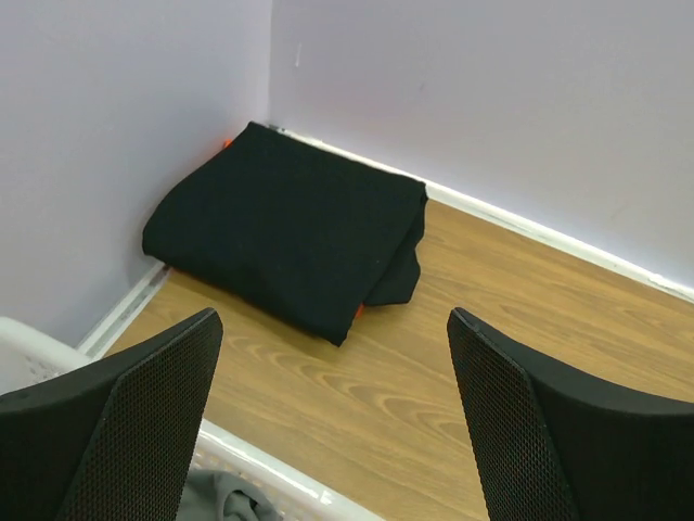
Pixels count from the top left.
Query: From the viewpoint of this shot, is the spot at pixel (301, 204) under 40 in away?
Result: yes
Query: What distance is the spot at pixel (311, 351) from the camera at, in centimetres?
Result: 42.5 cm
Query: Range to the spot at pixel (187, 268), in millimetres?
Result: 422 mm
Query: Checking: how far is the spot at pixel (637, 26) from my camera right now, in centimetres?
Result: 41.9 cm
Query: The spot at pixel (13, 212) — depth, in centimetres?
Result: 30.6 cm
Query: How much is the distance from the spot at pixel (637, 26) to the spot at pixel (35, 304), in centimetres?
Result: 61.9 cm
